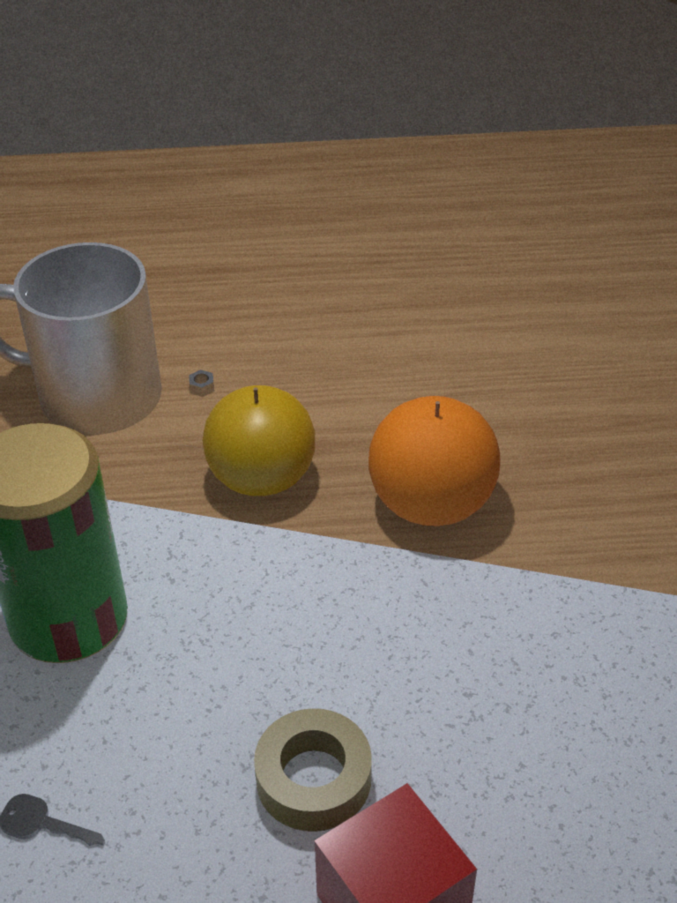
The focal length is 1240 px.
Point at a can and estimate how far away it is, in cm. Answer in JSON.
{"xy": [56, 546], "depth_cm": 60.3}
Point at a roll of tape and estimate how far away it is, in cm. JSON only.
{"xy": [316, 800], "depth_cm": 58.7}
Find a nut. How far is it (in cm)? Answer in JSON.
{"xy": [198, 384], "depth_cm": 82.2}
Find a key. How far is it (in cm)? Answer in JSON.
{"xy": [39, 819], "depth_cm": 59.9}
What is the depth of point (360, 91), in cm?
305.0
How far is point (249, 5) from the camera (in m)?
3.402
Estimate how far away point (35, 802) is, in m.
0.605
